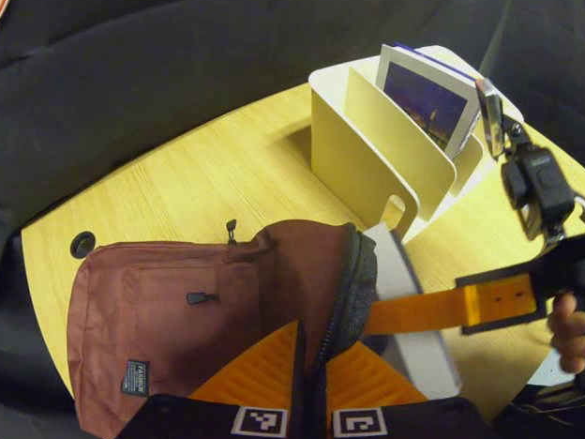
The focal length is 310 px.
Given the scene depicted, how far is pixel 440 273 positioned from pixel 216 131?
509 mm

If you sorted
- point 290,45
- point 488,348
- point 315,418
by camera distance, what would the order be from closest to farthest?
point 315,418 < point 488,348 < point 290,45

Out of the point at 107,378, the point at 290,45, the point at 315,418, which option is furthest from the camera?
the point at 290,45

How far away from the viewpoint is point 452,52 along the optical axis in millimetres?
460

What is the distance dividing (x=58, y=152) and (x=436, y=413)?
0.556 meters

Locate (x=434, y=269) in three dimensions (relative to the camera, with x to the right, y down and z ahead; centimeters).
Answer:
(21.9, 9.0, 42.1)

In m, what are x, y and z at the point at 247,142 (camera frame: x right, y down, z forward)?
(-0.086, -0.168, 0.555)

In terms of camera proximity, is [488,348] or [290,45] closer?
[488,348]

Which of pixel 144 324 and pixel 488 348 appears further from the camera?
pixel 488 348

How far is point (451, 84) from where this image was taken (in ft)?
1.012

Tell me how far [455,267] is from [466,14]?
82.2 cm

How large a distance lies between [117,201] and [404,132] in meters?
0.501

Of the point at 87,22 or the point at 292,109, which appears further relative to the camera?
the point at 292,109

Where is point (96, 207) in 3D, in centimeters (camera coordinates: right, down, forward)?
(-36.8, -2.2, 47.5)

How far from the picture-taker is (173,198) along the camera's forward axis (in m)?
0.487

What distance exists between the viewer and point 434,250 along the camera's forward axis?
0.437 m

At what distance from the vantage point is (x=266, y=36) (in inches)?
16.91

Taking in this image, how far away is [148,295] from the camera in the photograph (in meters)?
0.276

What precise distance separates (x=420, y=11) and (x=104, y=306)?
0.875 meters

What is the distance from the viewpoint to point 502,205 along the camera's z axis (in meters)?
0.486

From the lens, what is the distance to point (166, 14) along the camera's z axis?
0.290 meters

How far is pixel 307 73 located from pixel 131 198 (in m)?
0.479

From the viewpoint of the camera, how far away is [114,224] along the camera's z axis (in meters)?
0.459
